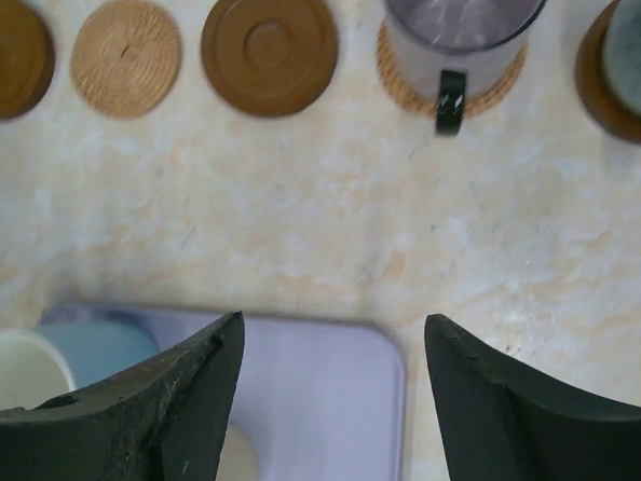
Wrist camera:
**Question:** Determine how far the end effector tips are from the mauve cup @ x=459, y=27. I need it in metres.
**Answer:** 0.259 metres away.

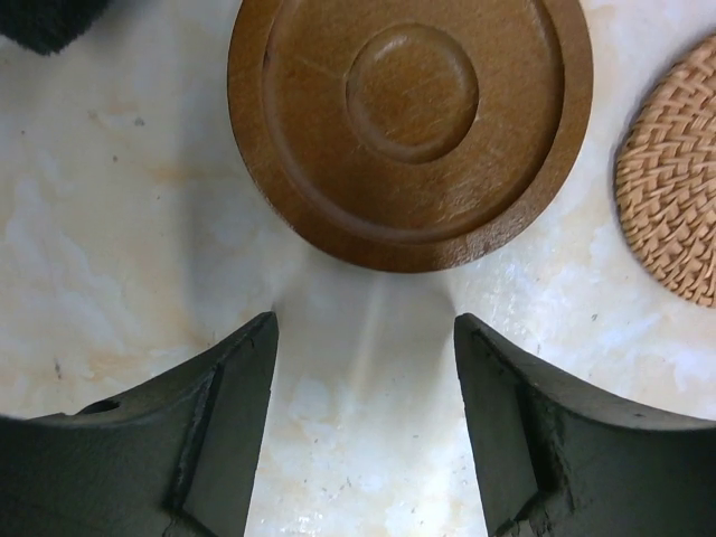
**Question:** Determine how far the end effector tips are from the woven coaster @ x=671, y=190. I need it in metres.
**Answer:** 0.113 metres away.

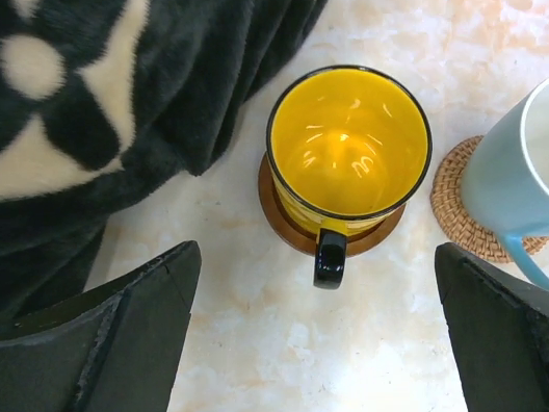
**Question:** Determine how far the end effector tips are from the yellow cup @ x=350, y=143. I need it in metres.
**Answer:** 0.159 metres away.

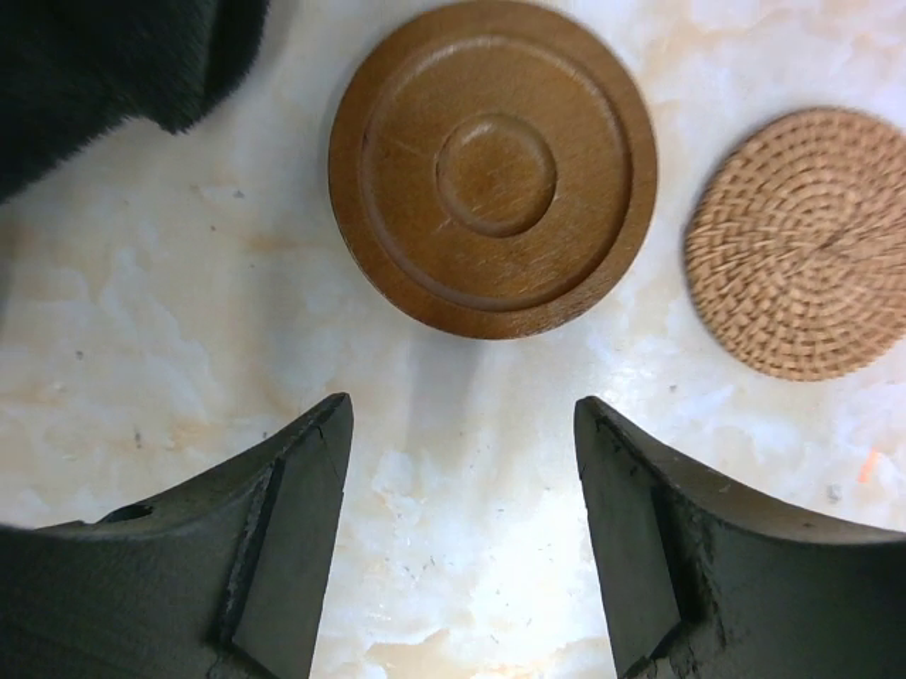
**Question:** Determine how far the end effector tips are from the black blanket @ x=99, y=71. I need it in metres.
**Answer:** 0.120 metres away.

